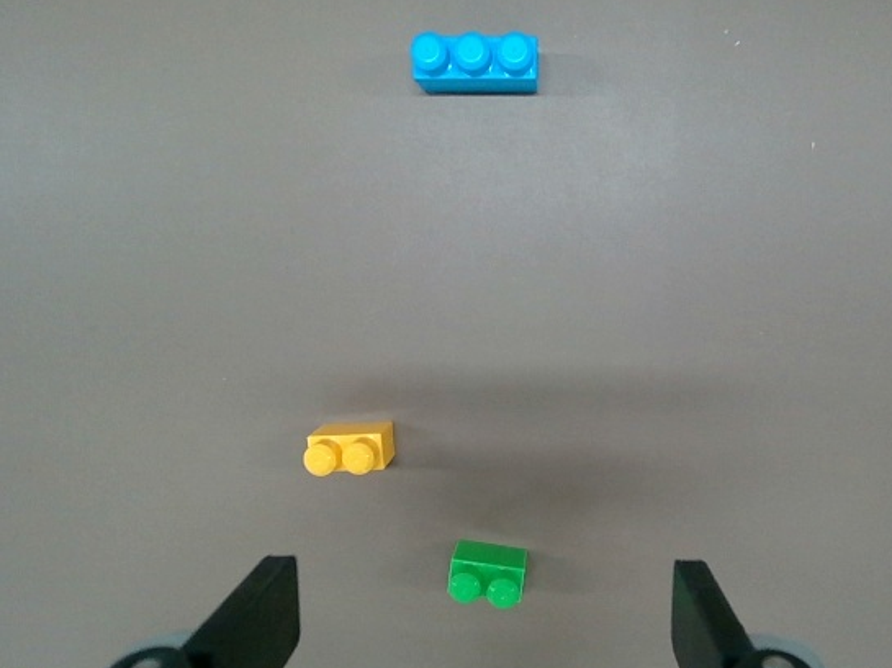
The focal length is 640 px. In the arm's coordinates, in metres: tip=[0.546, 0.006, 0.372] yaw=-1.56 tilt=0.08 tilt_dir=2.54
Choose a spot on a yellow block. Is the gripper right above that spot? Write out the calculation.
Yellow block: at (362, 447)
Where the gripper would land: (538, 336)
Error right in the image ≈ -0.139 m
Error up in the image ≈ -0.079 m
Image right, in the arm's axes = (cos(yaw), sin(yaw)) = (cos(-1.56), sin(-1.56)) = (0.011, -1.000)
Image up, in the arm's axes = (-sin(yaw), cos(yaw)) = (1.000, 0.011)
Move = error right * image right + error up * image up = -0.139 * (0.011, -1.000) + (-0.079) * (1.000, 0.011) = (-0.081, 0.138) m
Target = tip + move = (0.546, 0.006) + (-0.081, 0.138) = (0.465, 0.144) m
Length of the move = sqrt((-0.081)^2 + 0.138^2) = 0.160 m
Lined up (within 0.02 m)? 0.160 >= 0.02, so no
